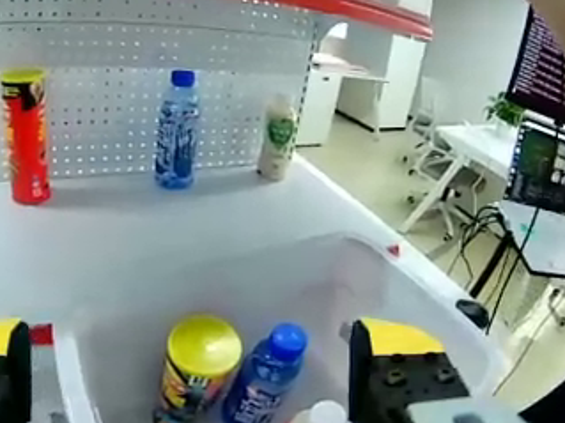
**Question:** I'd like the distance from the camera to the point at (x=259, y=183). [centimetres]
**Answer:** 74.5 cm

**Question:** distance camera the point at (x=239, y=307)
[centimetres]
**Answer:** 44.7 cm

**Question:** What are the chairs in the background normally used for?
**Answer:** They are used for sitting on.

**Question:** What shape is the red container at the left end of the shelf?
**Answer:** It is a tall cylinder.

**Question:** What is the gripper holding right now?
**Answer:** Nothing

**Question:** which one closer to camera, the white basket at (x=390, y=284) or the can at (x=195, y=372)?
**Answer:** The can

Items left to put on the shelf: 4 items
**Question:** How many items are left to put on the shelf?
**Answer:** 4 items

